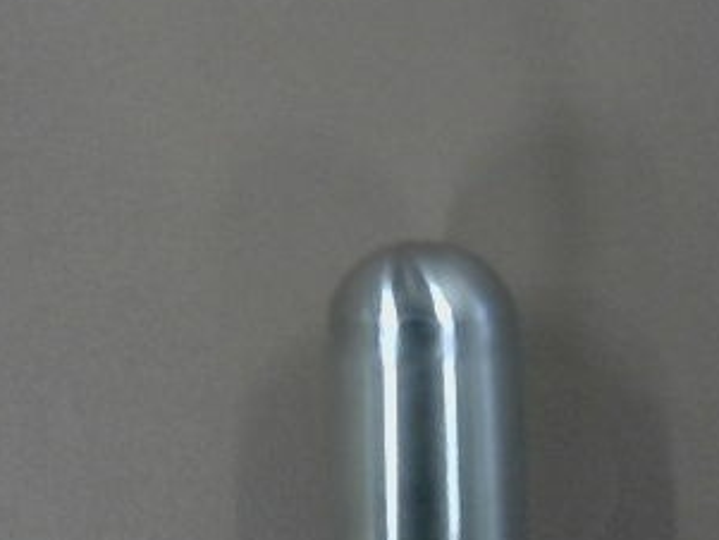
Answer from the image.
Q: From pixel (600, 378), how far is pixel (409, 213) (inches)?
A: 1.4 in.
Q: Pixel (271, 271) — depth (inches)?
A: 6.5 in.
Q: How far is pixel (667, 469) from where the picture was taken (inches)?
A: 6.4 in.
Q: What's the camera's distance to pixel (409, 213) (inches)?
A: 6.4 in.
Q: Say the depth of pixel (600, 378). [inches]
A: 6.4 in.
